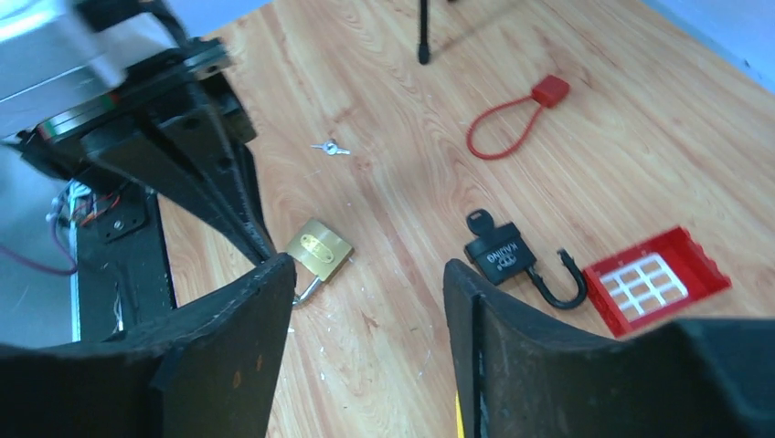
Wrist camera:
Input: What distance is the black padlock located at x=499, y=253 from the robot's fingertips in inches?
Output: ~10.4 inches
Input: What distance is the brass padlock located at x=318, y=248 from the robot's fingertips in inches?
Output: ~11.7 inches
